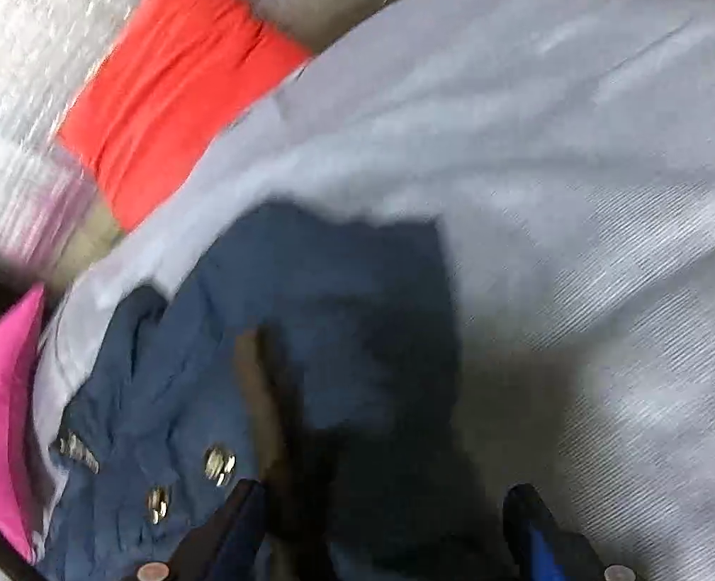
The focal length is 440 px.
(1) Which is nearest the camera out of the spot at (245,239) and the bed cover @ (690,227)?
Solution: the bed cover @ (690,227)
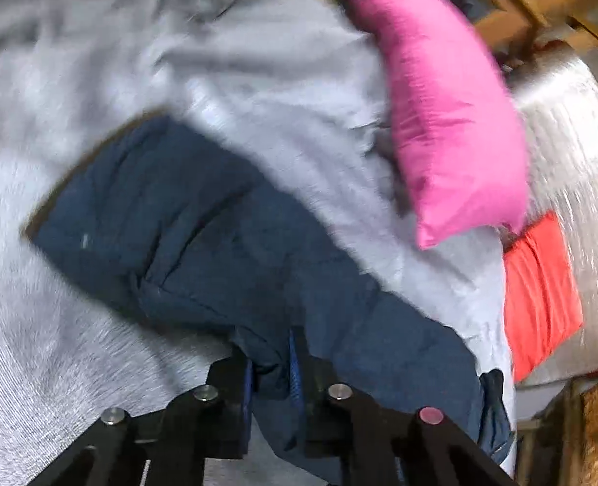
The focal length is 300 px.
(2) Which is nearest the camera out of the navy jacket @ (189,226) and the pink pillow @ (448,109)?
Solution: the navy jacket
